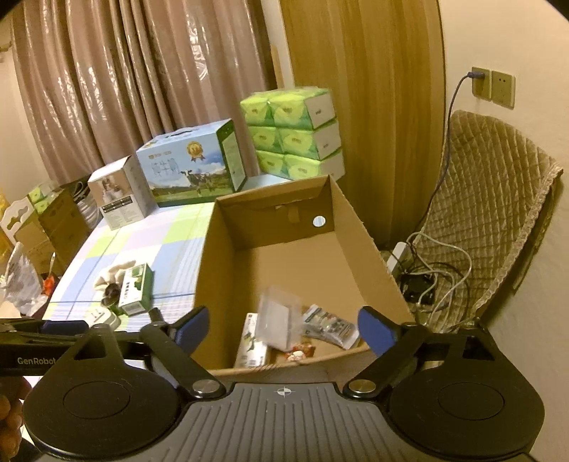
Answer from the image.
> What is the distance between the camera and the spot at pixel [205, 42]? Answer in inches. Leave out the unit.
43.2
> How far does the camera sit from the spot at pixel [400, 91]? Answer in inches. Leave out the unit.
25.8
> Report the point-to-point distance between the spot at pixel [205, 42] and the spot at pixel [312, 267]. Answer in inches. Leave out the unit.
54.8
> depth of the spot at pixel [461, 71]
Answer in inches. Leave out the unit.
20.9
